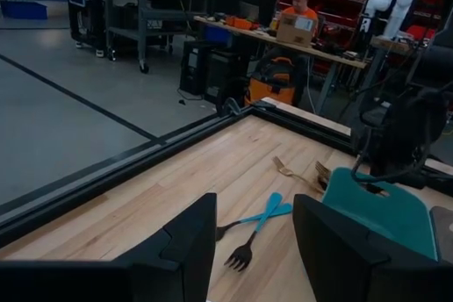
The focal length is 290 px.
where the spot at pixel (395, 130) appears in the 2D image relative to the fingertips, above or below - above
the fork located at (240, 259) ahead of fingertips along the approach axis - 21 centimetres
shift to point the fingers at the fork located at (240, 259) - left 0 centimetres and down 20 centimetres
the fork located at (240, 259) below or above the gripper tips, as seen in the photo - below
